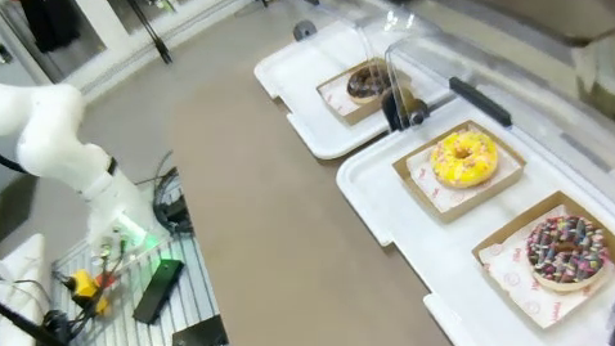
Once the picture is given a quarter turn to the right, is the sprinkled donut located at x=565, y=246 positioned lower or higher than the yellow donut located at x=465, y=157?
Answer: Lower.
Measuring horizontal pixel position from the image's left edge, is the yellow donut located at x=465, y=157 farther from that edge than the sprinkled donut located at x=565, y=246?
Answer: No.
